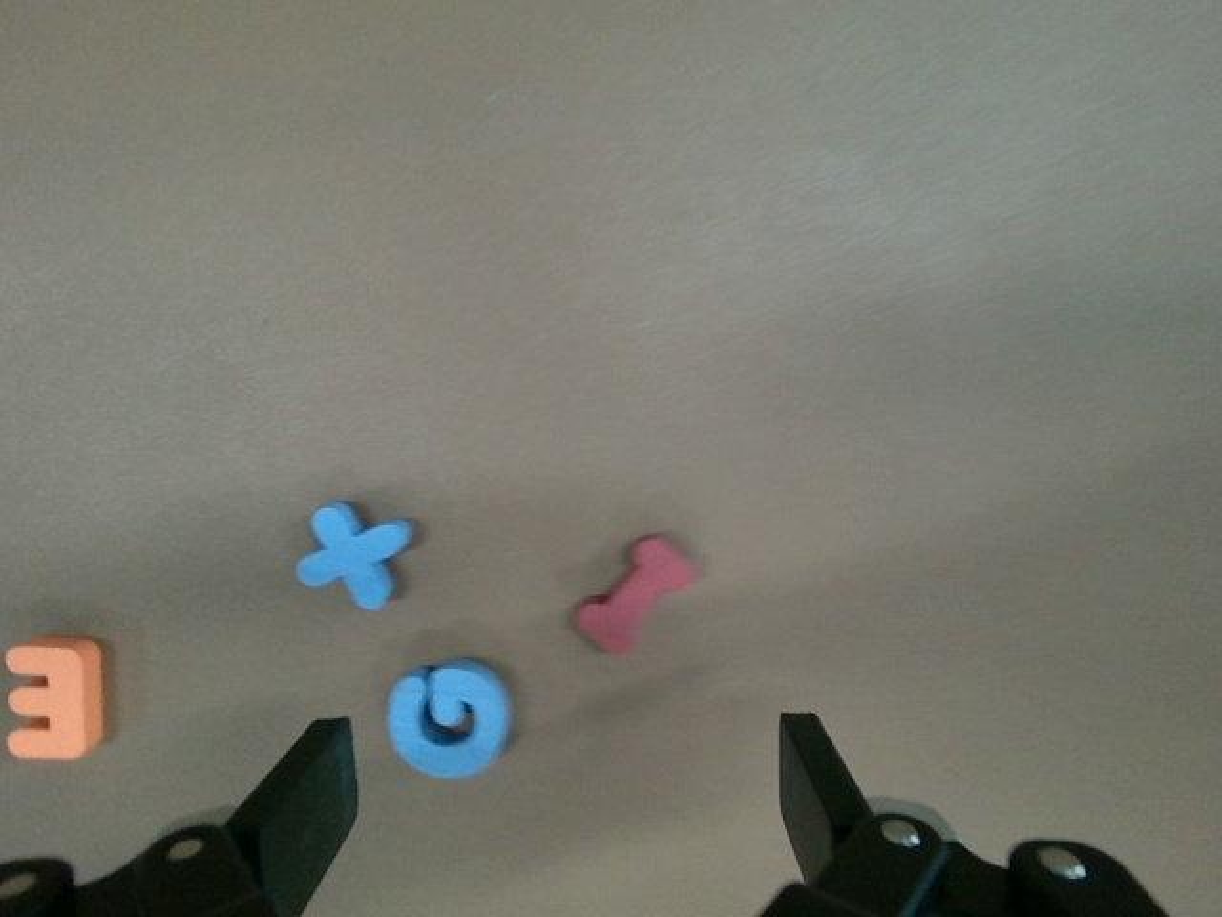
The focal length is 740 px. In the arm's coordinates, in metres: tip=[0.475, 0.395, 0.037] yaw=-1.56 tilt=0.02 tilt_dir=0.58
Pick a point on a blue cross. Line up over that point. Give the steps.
Blue cross: at (352, 553)
Where the gripper would land: (576, 658)
Error right in the image ≈ -0.059 m
Error up in the image ≈ 0.034 m
Image right, in the arm's axes = (cos(yaw), sin(yaw)) = (cos(-1.56), sin(-1.56)) = (0.011, -1.000)
Image up, in the arm's axes = (-sin(yaw), cos(yaw)) = (1.000, 0.011)
Move = error right × image right + error up × image up = -0.059 × (0.011, -1.000) + 0.034 × (1.000, 0.011) = (0.033, 0.059) m
Goal = tip + move = (0.475, 0.395) + (0.033, 0.059) = (0.508, 0.454) m
Distance to move = √(0.033² + 0.059²) = 0.068 m
Already lined up (within 0.02 m)? 0.068 ≥ 0.02, so no
